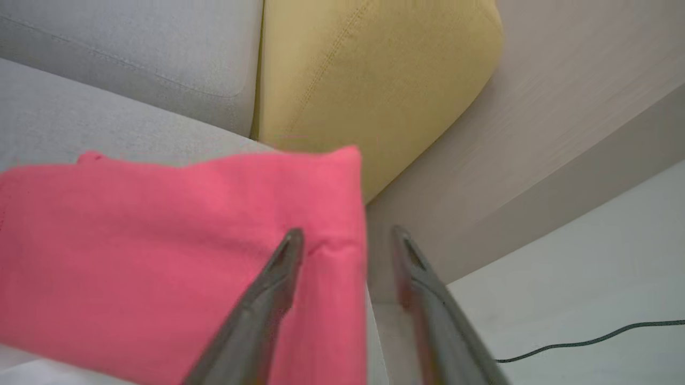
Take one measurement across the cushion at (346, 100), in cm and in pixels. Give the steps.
Physical size ≈ 39.2 cm
Edge pixels: (258, 100), (472, 100)
Size in pixels = 472 − 258 = 214 px
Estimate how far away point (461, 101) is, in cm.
46.2
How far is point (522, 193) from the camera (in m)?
0.42
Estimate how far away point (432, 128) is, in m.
0.49
